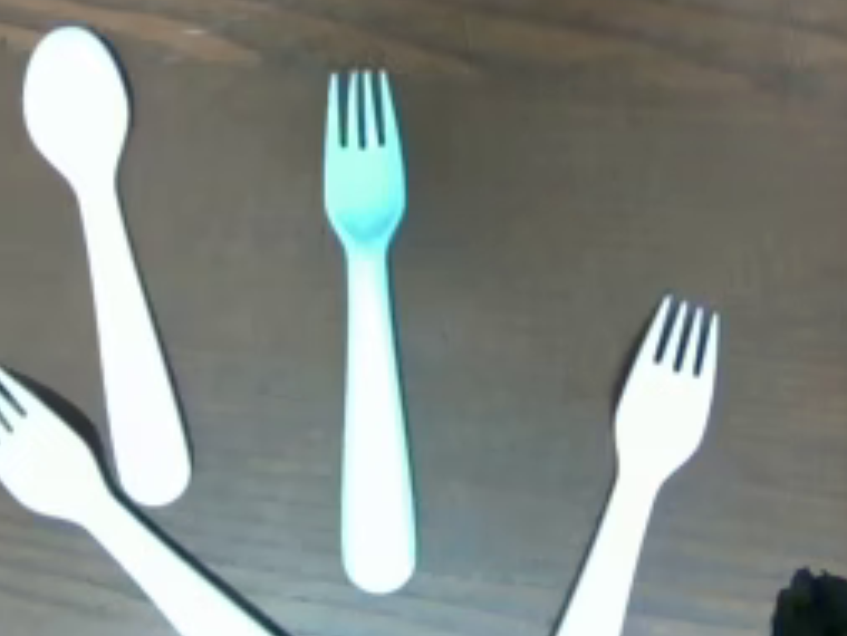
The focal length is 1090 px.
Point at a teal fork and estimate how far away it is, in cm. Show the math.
Location: (366, 169)
Edges: (361, 71), (377, 590)
Apparent size = √((377 − 361)² + (590 − 71)²) = 519 px
True size ≈ 16.3 cm
Depth = focal length × true size ÷ apparent size = 1090 × 16.3 ÷ 519 = 34.2 cm
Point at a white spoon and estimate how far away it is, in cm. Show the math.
Location: (75, 102)
Edges: (60, 28), (155, 504)
Apparent size = √((155 − 60)² + (504 − 28)²) = 485 px
True size ≈ 16.0 cm
Depth = focal length × true size ÷ apparent size = 1090 × 16.0 ÷ 485 = 36.0 cm
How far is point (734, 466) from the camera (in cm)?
33.1
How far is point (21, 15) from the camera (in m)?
0.369
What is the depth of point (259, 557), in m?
0.334
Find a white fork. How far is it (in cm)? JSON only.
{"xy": [38, 453], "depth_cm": 33.7}
